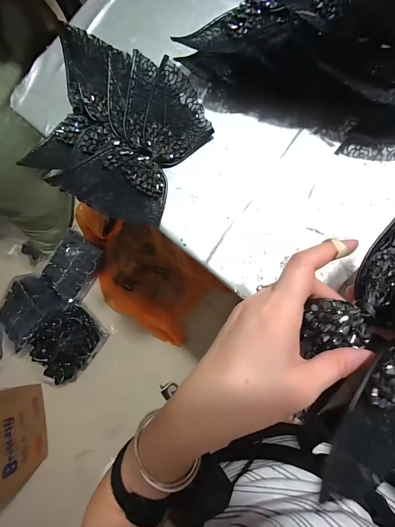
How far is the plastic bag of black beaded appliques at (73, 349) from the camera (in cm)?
101.6
